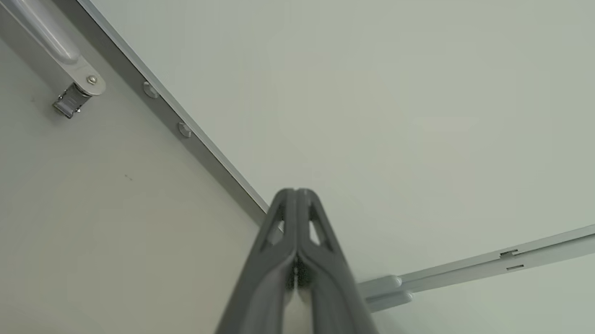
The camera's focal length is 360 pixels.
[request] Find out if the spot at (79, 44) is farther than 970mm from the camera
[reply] no
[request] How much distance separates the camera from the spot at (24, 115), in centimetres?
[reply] 47.3cm
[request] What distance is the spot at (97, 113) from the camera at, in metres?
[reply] 0.576m
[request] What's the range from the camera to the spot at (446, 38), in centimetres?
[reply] 51.4cm
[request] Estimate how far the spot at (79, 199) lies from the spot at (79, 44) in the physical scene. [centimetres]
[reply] 28.1cm
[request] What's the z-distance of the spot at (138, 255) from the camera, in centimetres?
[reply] 53.9cm
